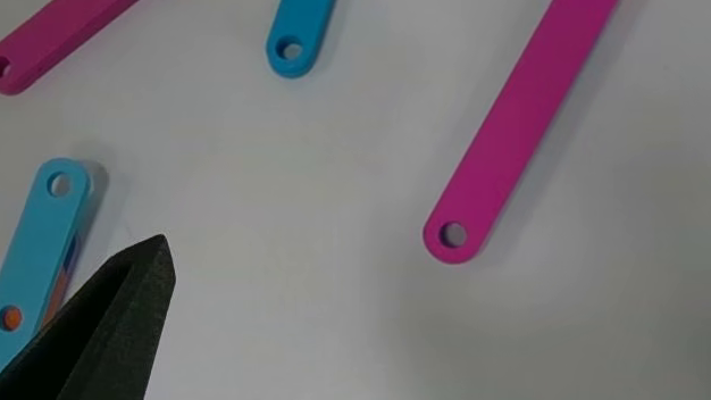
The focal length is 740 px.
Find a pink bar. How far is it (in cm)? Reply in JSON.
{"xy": [530, 97], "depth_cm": 25.0}
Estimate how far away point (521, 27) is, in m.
0.268
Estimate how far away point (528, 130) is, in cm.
24.8
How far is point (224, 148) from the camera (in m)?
0.271
